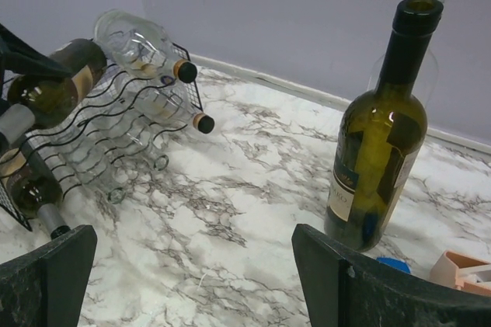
**How much approach distance remains between the fingertips and the wine bottle at (382, 132) in centimetres?**
around 14.8 cm

**State whether the wine bottle at (382, 132) appears left or right of the gripper.**
right

